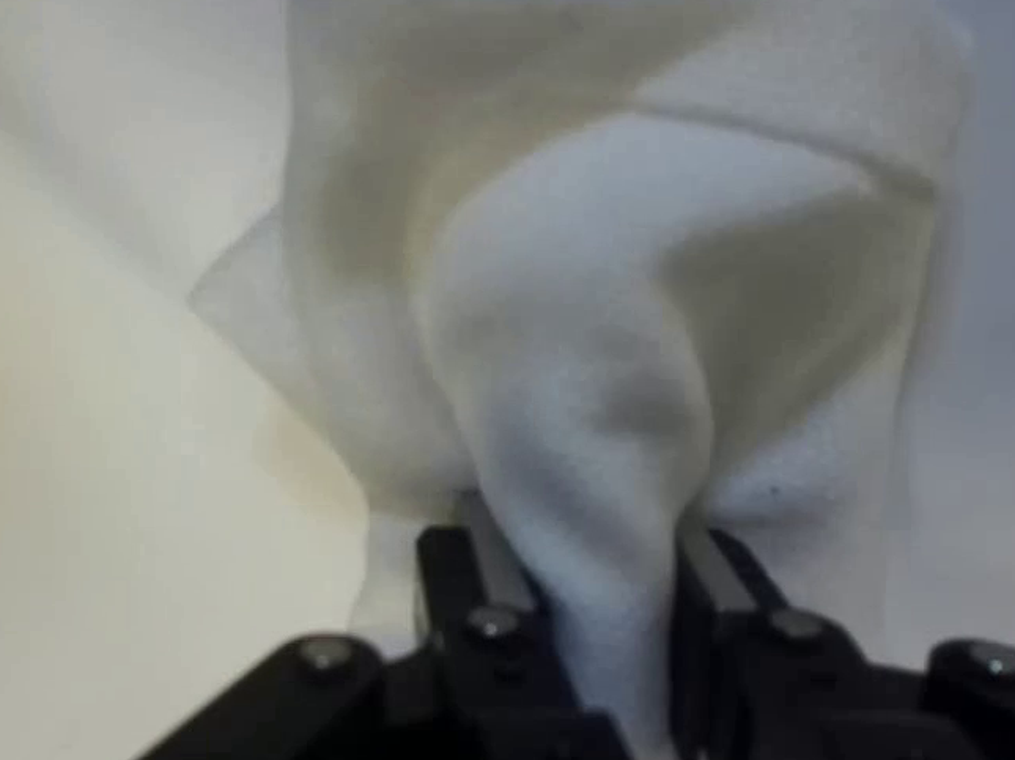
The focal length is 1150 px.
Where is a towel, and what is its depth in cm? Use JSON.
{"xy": [570, 287], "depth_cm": 14.1}
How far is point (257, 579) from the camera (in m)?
0.22
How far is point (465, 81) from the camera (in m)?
0.15
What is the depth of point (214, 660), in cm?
22.7
